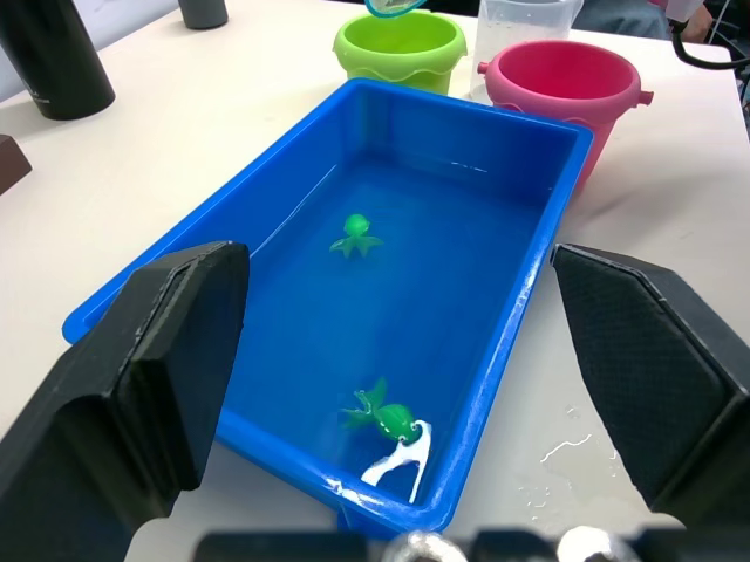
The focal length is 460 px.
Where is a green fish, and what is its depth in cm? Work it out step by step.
Location: (394, 420)
Opposite edges: (356, 391), (395, 439)
Size in the image = sqrt((395 - 356)^2 + (439 - 391)^2) = 62 px
Physical size: about 3.1 cm
Depth = focal length * physical size / size in the image = 460 * 3.1 / 62 = 23.0 cm
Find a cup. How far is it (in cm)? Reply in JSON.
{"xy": [509, 22], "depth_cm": 43.7}
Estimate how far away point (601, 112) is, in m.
0.32
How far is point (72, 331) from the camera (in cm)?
19.6
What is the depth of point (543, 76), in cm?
38.6
